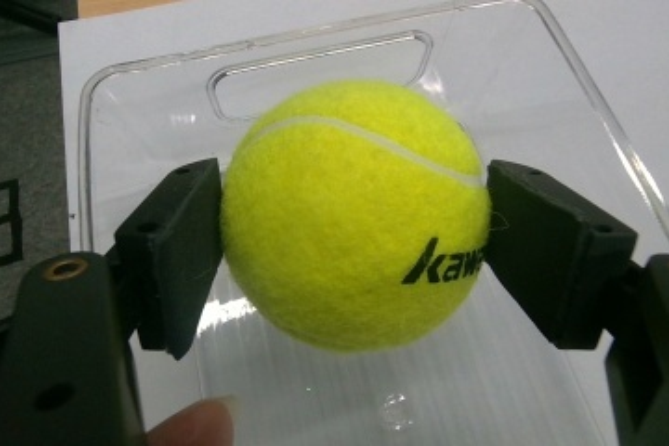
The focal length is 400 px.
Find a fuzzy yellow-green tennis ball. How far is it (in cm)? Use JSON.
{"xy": [355, 218], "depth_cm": 6.6}
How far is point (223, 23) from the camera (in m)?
0.238
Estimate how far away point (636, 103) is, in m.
0.218
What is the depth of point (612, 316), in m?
0.073
